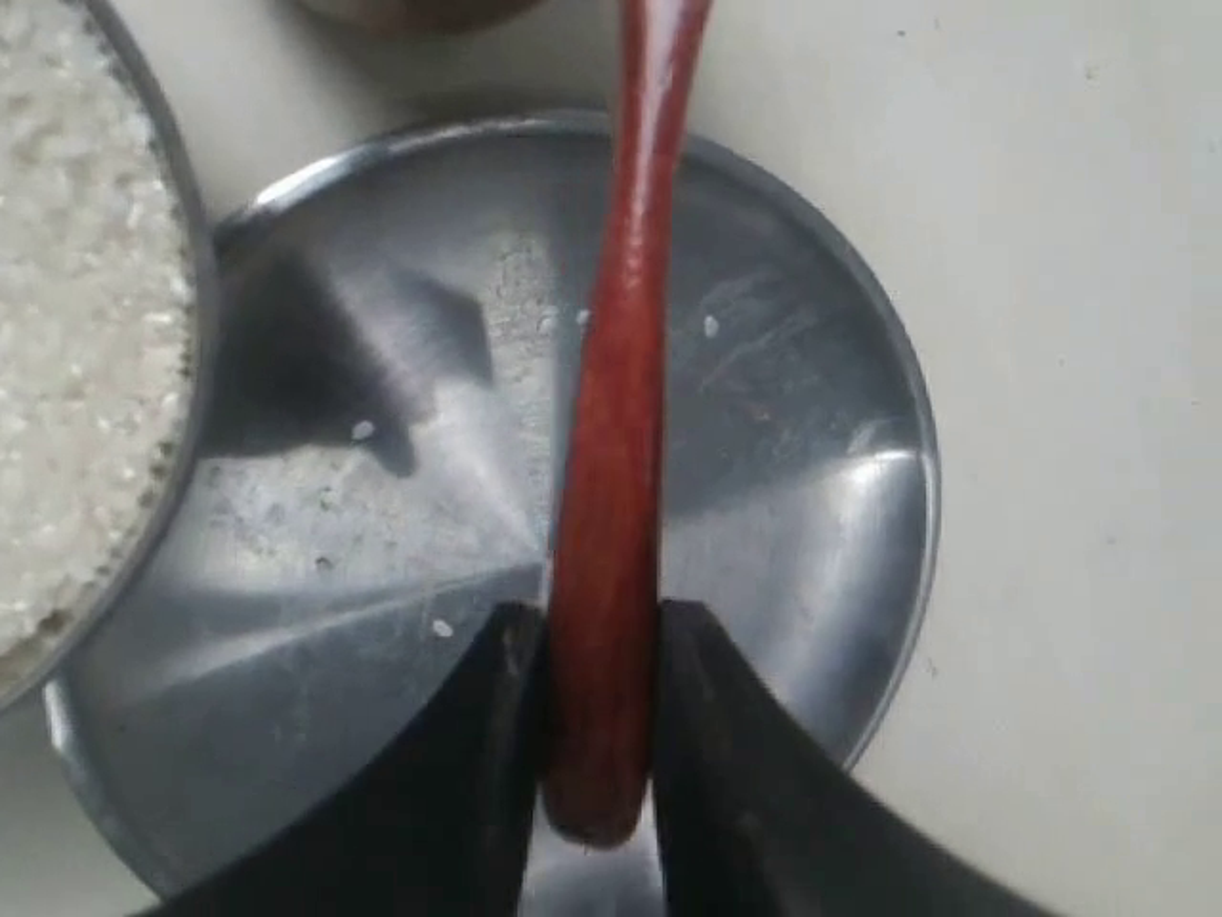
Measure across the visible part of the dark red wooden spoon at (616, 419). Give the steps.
Actual size ≈ 1.0 cm
Opposite edges: (575, 416), (663, 424)
Apparent size = √((663 − 575)² + (424 − 416)²) = 88 px
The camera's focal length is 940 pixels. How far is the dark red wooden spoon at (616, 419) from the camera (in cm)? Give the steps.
Depth = focal length × actual size / apparent size = 940 × 1.0 / 88 = 10.7 cm
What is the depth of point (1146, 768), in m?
0.330
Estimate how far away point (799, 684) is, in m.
0.251
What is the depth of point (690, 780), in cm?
8.7
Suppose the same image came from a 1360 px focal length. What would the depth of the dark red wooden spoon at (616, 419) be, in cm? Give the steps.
Depth = focal length × actual size / apparent size = 1360 × 1.0 / 88 = 15.5 cm
